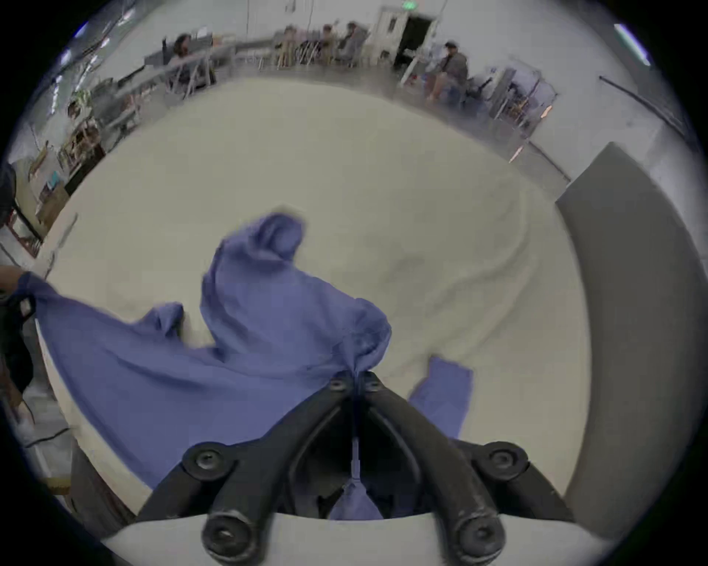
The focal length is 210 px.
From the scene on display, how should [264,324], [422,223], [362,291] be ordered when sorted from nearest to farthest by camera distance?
[264,324] → [362,291] → [422,223]

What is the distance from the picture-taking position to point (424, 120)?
643mm

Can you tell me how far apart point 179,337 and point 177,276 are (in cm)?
9.7

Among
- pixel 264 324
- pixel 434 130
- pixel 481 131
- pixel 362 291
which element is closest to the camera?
pixel 264 324

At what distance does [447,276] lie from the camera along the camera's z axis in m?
0.32

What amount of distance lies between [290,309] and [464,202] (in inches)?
17.44

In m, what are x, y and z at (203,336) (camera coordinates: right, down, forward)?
(-0.190, 0.067, 0.215)

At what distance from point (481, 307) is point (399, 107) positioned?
33.50 inches

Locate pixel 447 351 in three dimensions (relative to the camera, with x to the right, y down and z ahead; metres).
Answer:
(0.132, 0.097, 0.268)

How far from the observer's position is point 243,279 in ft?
0.78

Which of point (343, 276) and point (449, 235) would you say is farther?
point (449, 235)

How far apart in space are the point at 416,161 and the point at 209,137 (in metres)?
0.57

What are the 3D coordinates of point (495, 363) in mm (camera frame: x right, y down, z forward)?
(227, 129, 273)

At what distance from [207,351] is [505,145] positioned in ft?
14.87

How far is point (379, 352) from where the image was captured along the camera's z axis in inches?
9.74

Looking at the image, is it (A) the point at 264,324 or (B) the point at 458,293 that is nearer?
(A) the point at 264,324

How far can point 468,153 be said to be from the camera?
0.58 meters

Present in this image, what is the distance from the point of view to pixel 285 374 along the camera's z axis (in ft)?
0.71

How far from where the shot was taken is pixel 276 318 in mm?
228

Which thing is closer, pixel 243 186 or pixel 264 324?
pixel 264 324

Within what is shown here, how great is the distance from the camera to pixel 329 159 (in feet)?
1.30

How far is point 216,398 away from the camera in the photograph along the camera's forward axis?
0.645ft

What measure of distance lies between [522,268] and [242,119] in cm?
85.2
